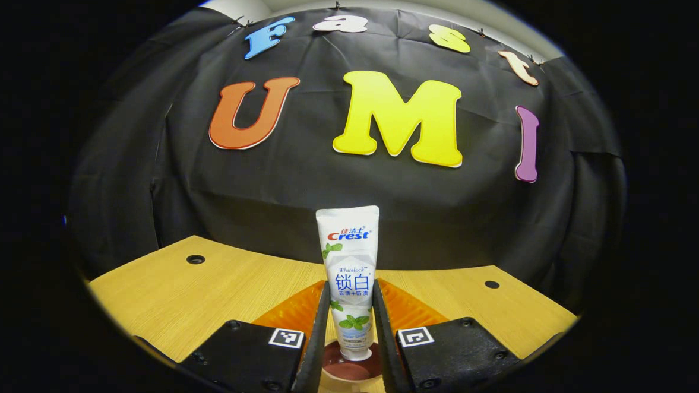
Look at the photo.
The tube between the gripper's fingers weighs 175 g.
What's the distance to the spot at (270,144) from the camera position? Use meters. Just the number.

0.457

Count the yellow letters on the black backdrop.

Two yellow letters

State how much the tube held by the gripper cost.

I can't tell the tube's price from the photo.

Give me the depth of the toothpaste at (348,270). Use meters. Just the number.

0.113

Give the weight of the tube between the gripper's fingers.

175 g

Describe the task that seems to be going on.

A gripper seems to be grasping a tube of toothpaste, perhaps to pick it up or place it.

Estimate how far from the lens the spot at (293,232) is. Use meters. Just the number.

0.468

